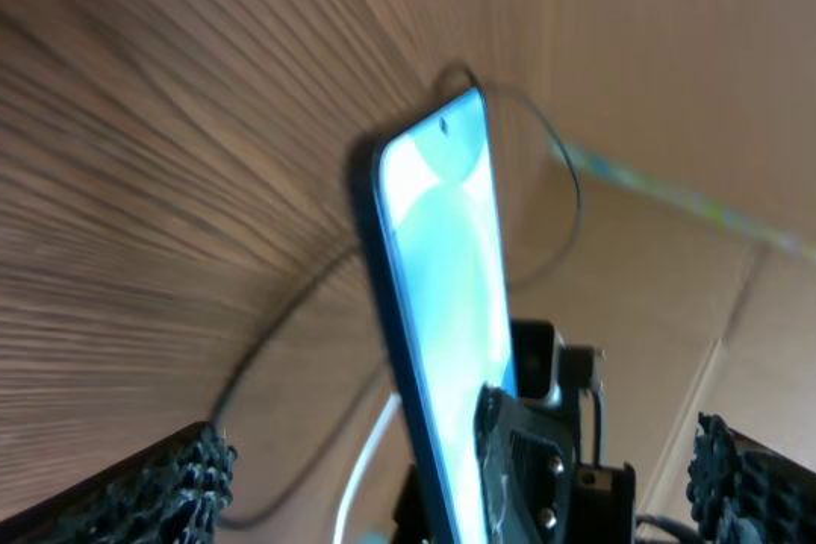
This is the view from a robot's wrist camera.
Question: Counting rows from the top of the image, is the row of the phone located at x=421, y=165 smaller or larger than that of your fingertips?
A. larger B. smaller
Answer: B

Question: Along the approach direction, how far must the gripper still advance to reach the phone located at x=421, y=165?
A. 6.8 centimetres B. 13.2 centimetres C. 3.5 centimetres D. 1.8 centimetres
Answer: C

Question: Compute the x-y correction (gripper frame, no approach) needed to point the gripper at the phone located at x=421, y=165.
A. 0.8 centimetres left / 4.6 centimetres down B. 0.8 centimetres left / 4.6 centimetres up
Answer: B

